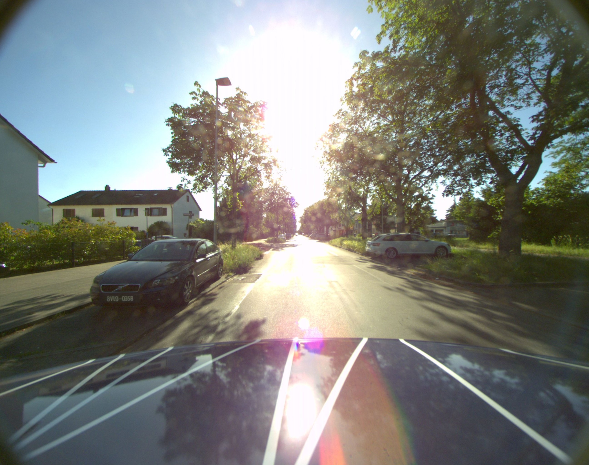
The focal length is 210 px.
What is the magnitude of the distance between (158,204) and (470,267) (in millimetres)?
35215

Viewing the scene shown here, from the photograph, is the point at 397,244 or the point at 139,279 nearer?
the point at 139,279

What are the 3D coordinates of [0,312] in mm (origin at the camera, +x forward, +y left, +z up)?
(4271, 6094, -1608)

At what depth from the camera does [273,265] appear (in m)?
11.2

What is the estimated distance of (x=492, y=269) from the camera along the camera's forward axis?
660cm

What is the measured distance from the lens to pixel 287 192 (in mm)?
39520

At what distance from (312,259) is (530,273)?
907 centimetres

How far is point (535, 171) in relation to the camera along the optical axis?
668 cm

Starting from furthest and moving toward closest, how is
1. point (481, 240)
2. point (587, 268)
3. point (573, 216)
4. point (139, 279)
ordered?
1. point (481, 240)
2. point (573, 216)
3. point (587, 268)
4. point (139, 279)

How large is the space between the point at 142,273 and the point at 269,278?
433 cm

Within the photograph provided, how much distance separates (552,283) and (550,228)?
1235 cm

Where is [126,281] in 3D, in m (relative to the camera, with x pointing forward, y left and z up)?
(4.04, 3.29, -0.91)

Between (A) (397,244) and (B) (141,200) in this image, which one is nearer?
(A) (397,244)

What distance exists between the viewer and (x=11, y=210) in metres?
12.0

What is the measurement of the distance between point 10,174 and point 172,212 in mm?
19740

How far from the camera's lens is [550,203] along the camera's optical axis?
12887 millimetres

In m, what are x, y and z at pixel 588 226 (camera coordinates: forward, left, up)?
(12.86, -18.18, 0.55)

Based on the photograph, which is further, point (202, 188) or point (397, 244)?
point (397, 244)

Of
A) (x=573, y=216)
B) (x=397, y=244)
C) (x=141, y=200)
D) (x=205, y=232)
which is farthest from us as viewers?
(x=141, y=200)

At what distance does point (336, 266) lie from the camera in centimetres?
1033

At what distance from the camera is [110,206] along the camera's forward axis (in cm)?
3082

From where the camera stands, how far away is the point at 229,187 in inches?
501

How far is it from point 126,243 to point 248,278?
8616 millimetres
